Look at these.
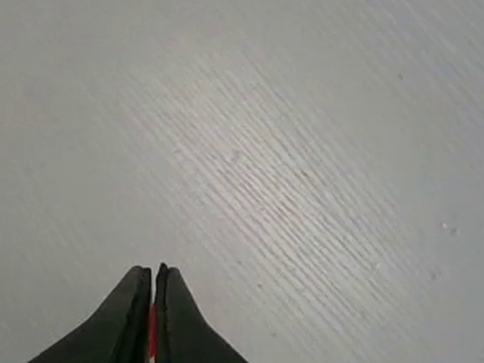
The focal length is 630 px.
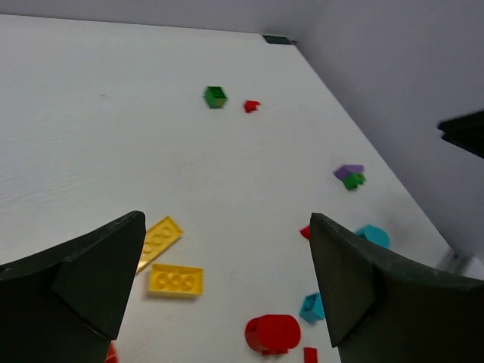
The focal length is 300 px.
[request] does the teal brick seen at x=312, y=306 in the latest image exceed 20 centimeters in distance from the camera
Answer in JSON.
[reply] {"estimate": true}
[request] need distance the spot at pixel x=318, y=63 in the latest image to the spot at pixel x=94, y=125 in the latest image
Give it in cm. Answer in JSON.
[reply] {"estimate_cm": 69.6}
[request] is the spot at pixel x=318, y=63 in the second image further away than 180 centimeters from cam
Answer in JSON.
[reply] {"estimate": false}
